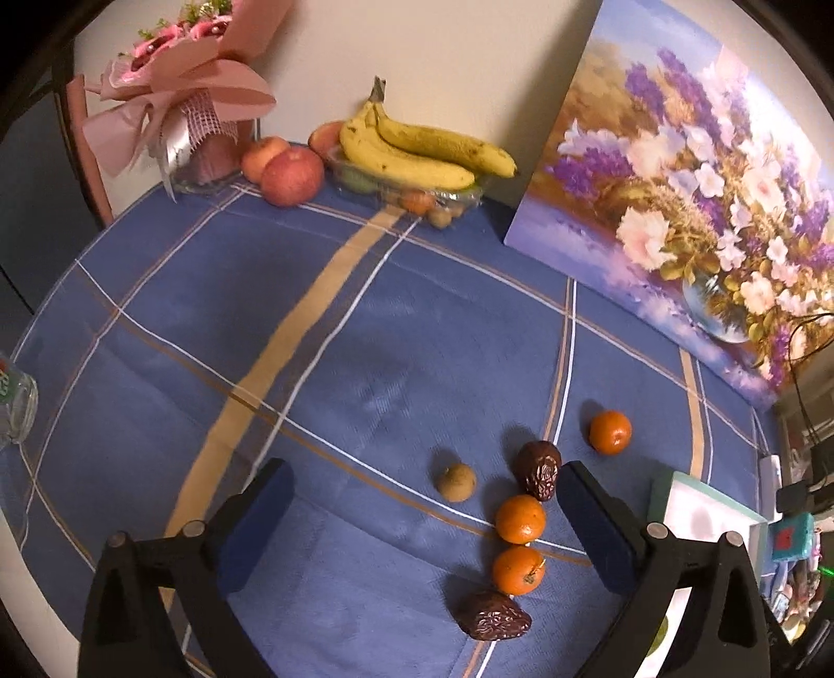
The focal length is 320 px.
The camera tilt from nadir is 34°.
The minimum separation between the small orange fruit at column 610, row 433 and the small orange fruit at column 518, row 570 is 4.1 inches.
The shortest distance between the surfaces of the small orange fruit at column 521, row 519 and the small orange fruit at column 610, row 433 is 3.2 inches.
